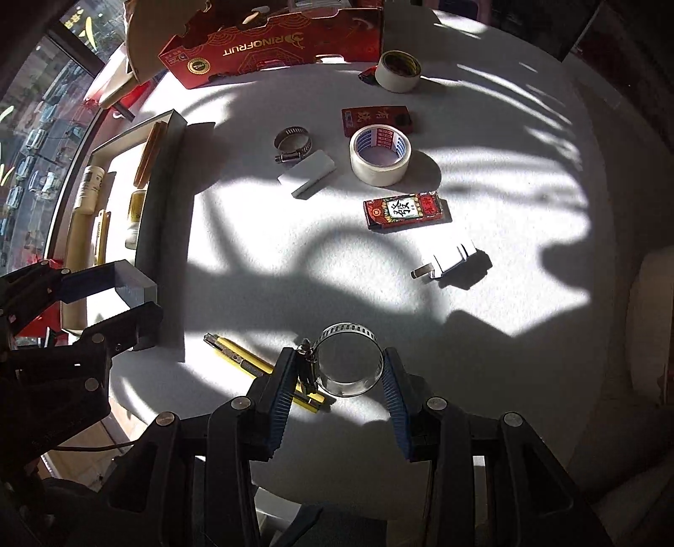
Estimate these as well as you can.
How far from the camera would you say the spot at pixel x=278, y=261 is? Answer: Approx. 8.8 in
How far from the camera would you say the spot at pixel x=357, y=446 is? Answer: Approx. 8.0 in
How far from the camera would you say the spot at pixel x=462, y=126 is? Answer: Approx. 8.6 in
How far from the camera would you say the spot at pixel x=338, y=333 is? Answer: Approx. 4.4 in
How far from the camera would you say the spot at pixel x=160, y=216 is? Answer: Approx. 9.2 in
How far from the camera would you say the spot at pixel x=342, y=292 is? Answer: Approx. 8.5 in
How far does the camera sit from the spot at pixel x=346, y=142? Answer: Approx. 8.9 in
